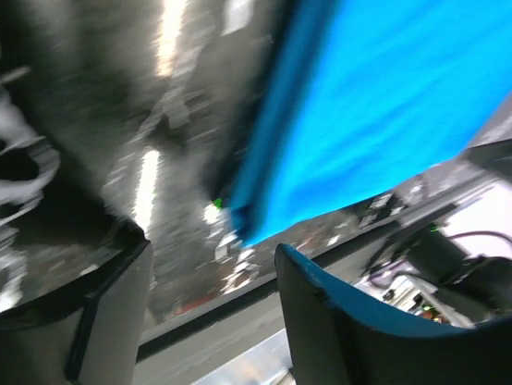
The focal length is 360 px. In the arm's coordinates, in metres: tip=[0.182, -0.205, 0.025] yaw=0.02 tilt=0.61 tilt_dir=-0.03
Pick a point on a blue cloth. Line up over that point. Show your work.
Blue cloth: pixel (394, 69)
Going straight down, the gripper lands at: (190, 221)
Error right in the picture: about 0.094 m
Error up in the picture: about 0.049 m
Picture right, in the arm's axes = (cos(yaw), sin(yaw)) = (cos(0.02), sin(0.02)) = (1.000, 0.020)
Picture up, in the arm's axes = (-sin(yaw), cos(yaw)) = (-0.020, 1.000)
Move = error right * picture right + error up * picture up = 0.094 * (1.000, 0.020) + 0.049 * (-0.020, 1.000) = (0.093, 0.051) m
Target = tip + move = (0.182, -0.205) + (0.093, 0.051) = (0.275, -0.154) m
Length of the move = sqrt(0.093^2 + 0.051^2) = 0.106 m
Lined up before the move (within 0.02 m)? 0.106 >= 0.02, so no
